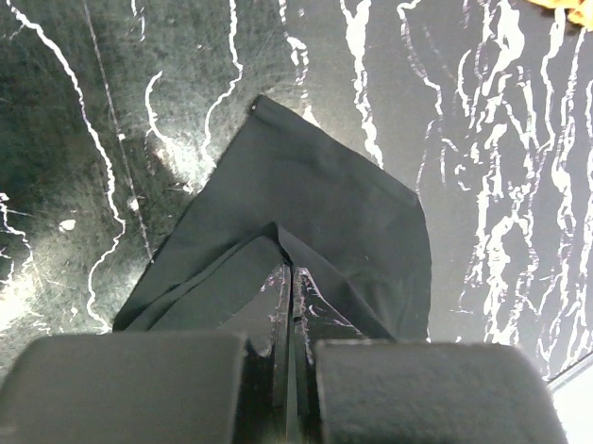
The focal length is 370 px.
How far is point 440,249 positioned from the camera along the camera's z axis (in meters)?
0.26

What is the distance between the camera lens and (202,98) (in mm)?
167

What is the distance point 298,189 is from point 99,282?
0.11 m

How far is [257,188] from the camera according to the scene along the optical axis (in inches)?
7.44

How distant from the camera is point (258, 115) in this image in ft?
0.59

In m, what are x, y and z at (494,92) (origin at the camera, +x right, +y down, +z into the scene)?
(0.136, -0.089, 0.251)

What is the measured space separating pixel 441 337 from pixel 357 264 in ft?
0.38

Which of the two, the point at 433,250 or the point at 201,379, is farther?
the point at 433,250

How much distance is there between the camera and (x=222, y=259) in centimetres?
19.1

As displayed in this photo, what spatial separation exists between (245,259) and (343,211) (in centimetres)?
6.4

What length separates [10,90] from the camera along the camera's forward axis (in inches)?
5.36

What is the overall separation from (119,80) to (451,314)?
27.4 centimetres

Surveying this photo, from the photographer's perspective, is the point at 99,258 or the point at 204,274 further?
the point at 204,274

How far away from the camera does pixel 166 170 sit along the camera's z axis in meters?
0.17

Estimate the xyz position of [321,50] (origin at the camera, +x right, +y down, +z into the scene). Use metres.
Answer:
(0.013, -0.087, 0.187)

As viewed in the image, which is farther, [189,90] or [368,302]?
[368,302]

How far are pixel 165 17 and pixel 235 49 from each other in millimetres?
31

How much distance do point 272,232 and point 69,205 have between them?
9.5cm

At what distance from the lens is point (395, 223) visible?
0.779 ft

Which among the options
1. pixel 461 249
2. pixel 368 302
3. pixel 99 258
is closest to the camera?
pixel 99 258

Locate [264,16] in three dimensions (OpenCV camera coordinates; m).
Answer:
(-0.015, -0.095, 0.171)

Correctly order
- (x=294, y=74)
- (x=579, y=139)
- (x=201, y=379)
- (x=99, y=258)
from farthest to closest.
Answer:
(x=579, y=139) > (x=294, y=74) > (x=99, y=258) > (x=201, y=379)

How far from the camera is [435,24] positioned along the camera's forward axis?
216 mm
